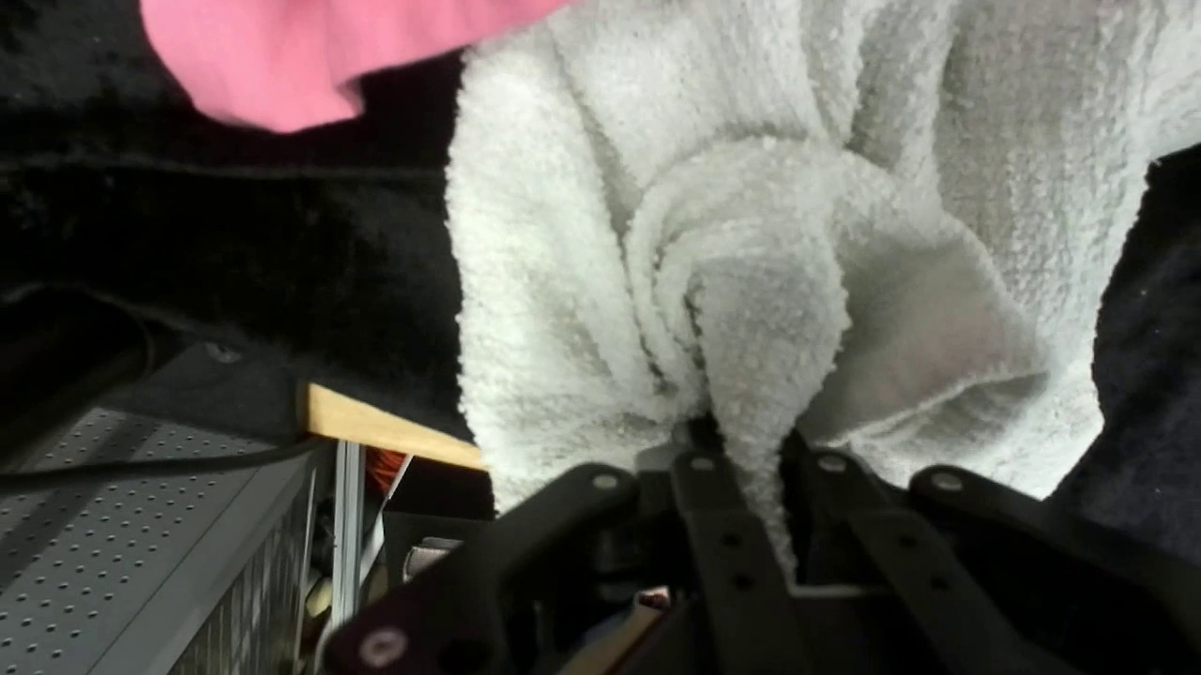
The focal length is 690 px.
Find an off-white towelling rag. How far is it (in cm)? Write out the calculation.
Position in the image: (731, 235)
Edges: (463, 292), (1102, 292)
Apparent span = 1102 - 463 = 639 px
Physical span ≈ 12.7 cm
Distance from the camera = focal length * physical span / apparent span = 690 * 12.7 / 639 = 13.7 cm
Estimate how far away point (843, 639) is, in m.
0.09
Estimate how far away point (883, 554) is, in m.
0.10
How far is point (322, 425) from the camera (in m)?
0.21
